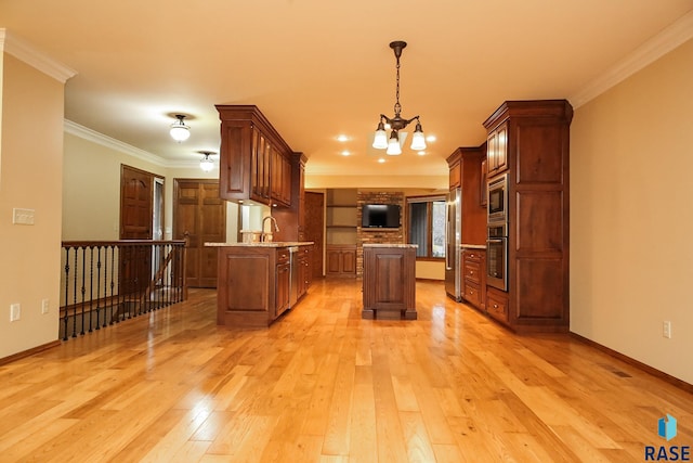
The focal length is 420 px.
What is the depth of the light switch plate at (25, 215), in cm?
336.6
